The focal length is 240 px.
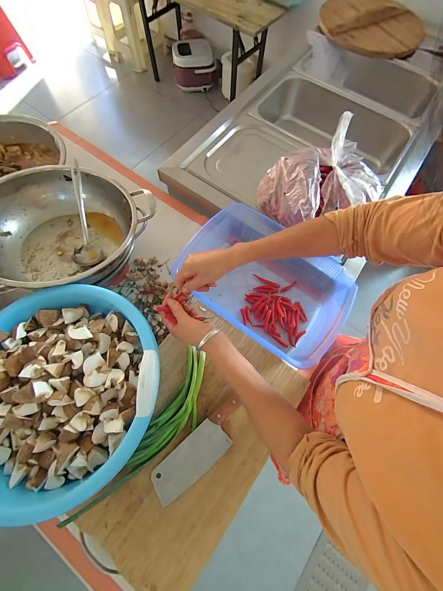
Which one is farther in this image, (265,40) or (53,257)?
(265,40)

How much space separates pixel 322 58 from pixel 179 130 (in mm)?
1141

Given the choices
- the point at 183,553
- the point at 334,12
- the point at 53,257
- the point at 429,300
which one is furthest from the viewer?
the point at 334,12

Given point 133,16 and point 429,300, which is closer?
point 429,300

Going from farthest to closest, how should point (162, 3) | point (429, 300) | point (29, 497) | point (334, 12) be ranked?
point (162, 3)
point (334, 12)
point (29, 497)
point (429, 300)

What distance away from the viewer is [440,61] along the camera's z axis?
92.2 cm

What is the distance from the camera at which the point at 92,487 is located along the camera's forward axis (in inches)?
12.56

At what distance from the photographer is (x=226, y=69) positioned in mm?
1769

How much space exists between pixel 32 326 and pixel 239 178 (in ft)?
2.132

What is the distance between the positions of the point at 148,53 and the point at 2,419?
2386 mm

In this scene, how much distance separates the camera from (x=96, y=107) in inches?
65.90

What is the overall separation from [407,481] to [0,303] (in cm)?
68.8

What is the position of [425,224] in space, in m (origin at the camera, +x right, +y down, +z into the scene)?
(0.237, -0.082, 0.274)

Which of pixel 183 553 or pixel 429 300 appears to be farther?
pixel 183 553

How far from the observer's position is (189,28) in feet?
5.388

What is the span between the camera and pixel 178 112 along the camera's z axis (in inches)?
70.61

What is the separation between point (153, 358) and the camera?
390 millimetres

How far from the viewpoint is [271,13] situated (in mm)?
1231

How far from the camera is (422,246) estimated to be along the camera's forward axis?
0.288 meters

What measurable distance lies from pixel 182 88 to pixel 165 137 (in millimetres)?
418

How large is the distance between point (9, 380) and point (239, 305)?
0.472 meters

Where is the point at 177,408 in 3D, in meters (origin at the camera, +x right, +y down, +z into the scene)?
(-0.092, 0.238, 0.498)

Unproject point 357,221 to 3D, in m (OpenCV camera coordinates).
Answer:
(0.203, -0.111, 0.353)
